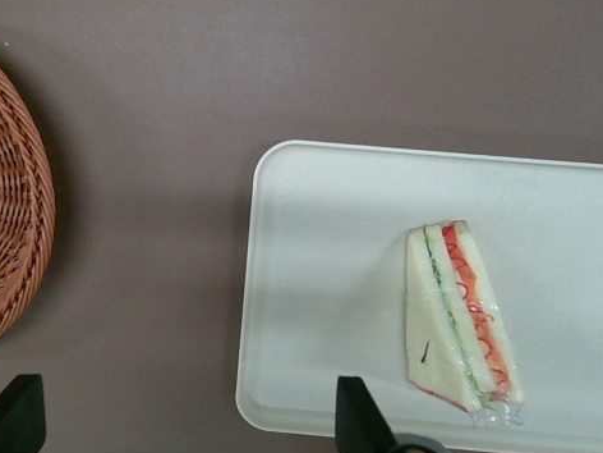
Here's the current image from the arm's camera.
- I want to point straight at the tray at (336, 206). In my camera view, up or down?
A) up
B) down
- A
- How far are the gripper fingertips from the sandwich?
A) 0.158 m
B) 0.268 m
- B
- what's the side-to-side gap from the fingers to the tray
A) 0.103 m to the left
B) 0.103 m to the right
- B
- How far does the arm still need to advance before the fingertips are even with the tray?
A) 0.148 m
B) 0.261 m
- B
